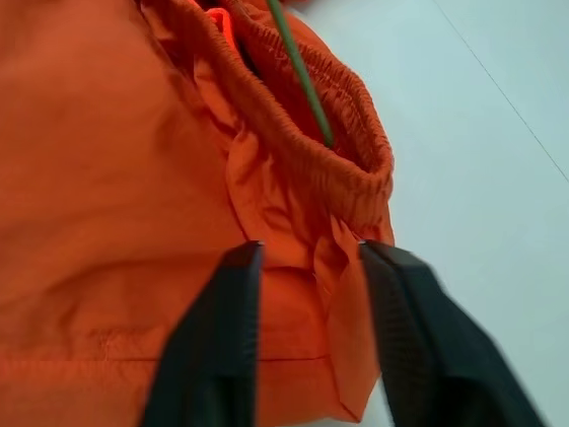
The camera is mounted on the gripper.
the spot at x=535, y=142 camera range:
312 millimetres
distance camera to the spot at x=485, y=337:
67 millimetres
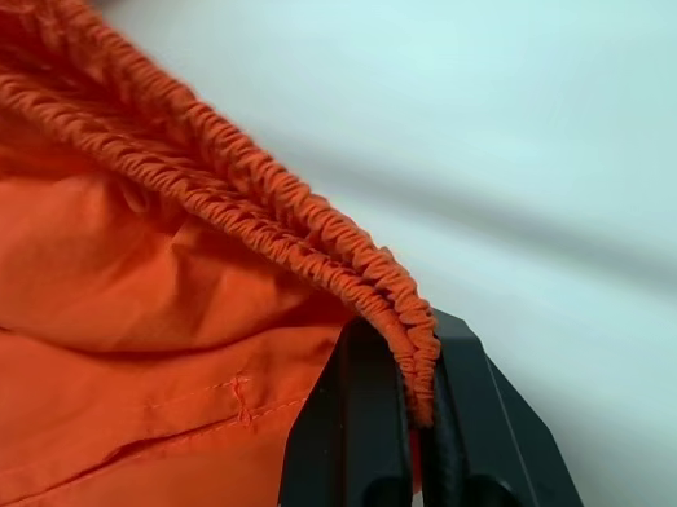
the spot at x=448, y=330 camera range:
74 millimetres
distance camera to the spot at x=18, y=471:
116 millimetres
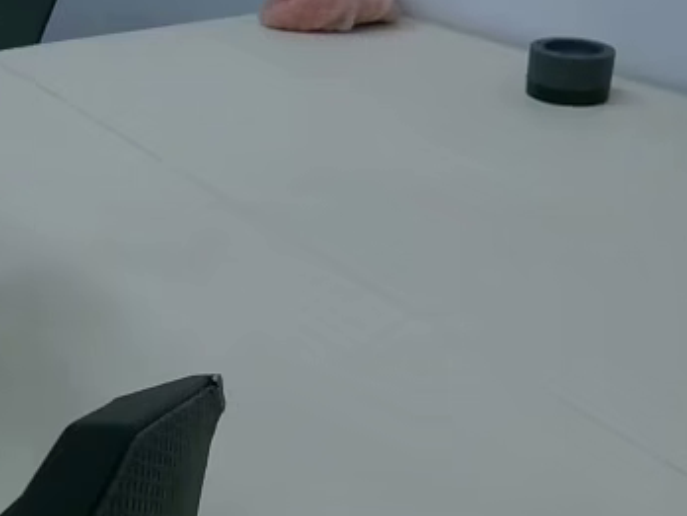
the spot at x=303, y=14 camera range:
751 millimetres
distance camera to the spot at x=326, y=390:
265 millimetres
